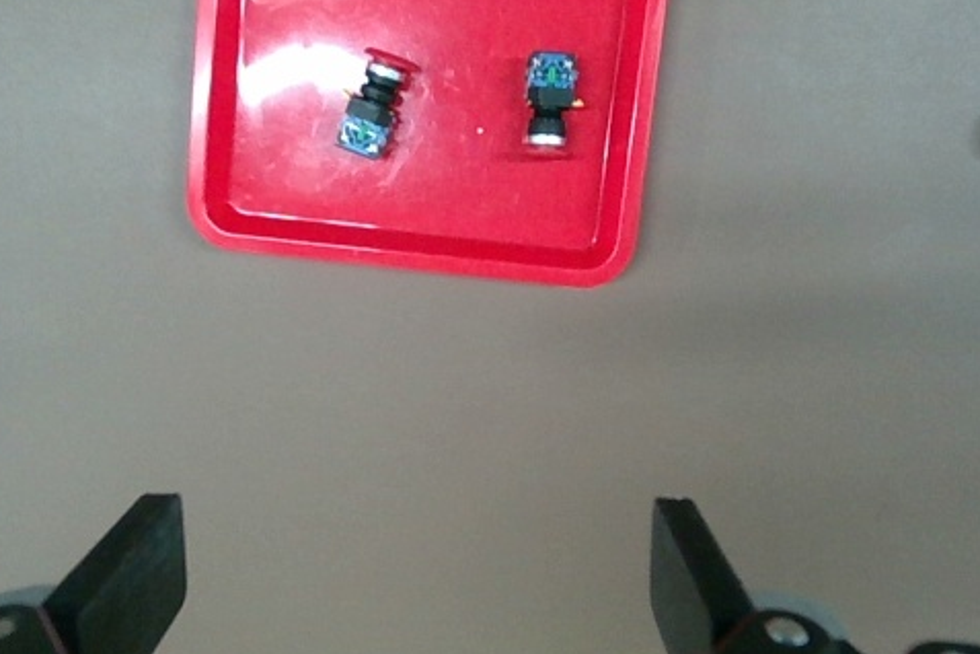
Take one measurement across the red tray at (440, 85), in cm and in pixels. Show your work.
Physical span ≈ 33.4 cm
Edges: (195, 61), (653, 107)
Span in pixels = √((653 - 195)² + (107 - 61)²) = 460 px
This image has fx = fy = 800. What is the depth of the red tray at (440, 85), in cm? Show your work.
Distance = focal length · physical span / span in pixels = 800 · 33.4 / 460 = 58.1 cm
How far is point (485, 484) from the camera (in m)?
0.65
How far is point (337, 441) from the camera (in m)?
0.64
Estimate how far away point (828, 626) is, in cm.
66.1
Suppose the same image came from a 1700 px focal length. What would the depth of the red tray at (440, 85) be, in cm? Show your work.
Distance = focal length · physical span / span in pixels = 1700 · 33.4 / 460 = 123.4 cm
